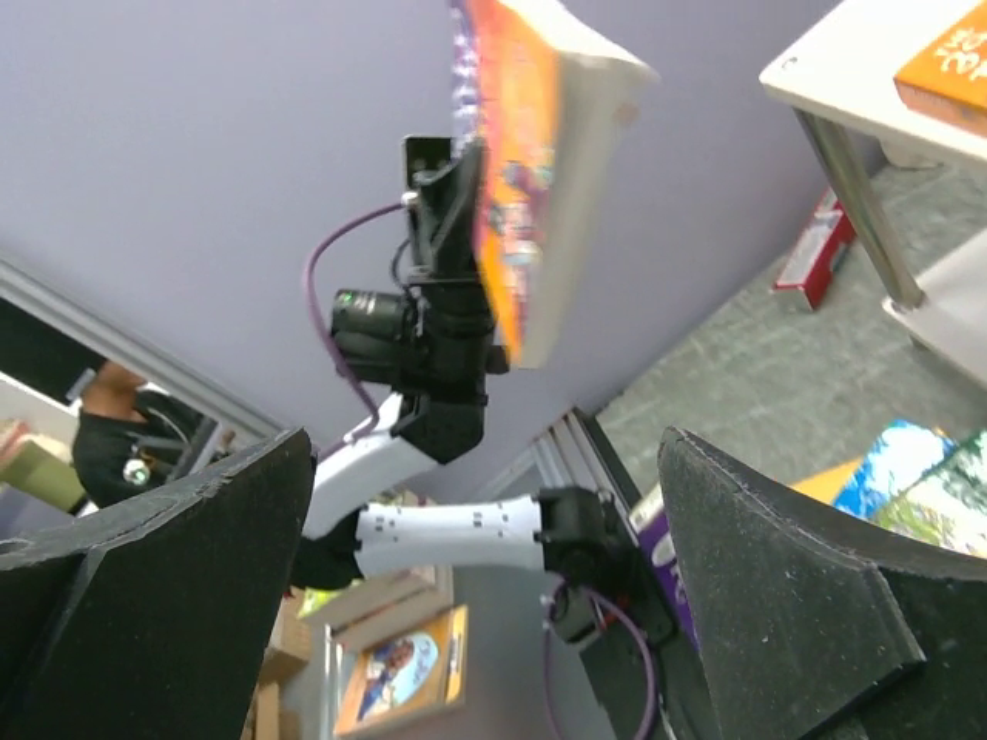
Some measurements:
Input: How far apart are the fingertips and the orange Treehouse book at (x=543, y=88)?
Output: About 12.1 centimetres
